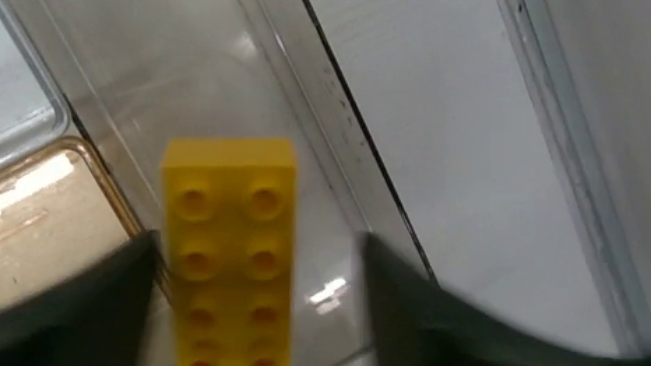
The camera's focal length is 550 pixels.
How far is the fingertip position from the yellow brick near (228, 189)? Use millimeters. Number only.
35
